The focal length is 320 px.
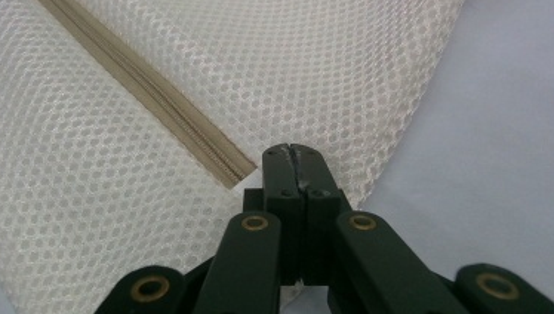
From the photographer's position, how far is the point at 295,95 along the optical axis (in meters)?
0.112

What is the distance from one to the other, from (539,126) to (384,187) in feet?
0.203

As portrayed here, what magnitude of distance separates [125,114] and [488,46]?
14.3 cm

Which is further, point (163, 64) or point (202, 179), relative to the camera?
point (163, 64)

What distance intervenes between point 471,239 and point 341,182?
0.045 m

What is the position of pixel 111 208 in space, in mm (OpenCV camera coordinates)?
(-52, 16, 98)

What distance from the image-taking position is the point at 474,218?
0.103m

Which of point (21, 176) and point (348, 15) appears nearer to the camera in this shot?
point (21, 176)

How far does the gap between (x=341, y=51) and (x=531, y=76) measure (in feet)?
0.236

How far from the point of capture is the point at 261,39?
0.132m

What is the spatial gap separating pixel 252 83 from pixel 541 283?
10.7 cm

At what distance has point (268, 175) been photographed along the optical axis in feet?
0.271

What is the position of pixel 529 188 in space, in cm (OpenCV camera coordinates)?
(8.2, 1.0, 10.5)

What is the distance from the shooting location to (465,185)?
0.354ft

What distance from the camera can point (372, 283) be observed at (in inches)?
2.10

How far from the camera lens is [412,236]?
103mm

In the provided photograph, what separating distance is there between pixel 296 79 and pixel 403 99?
0.037 meters

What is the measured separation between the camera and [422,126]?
119 mm

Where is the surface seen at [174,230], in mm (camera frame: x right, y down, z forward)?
(-30, 21, 92)

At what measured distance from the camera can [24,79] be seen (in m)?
0.123
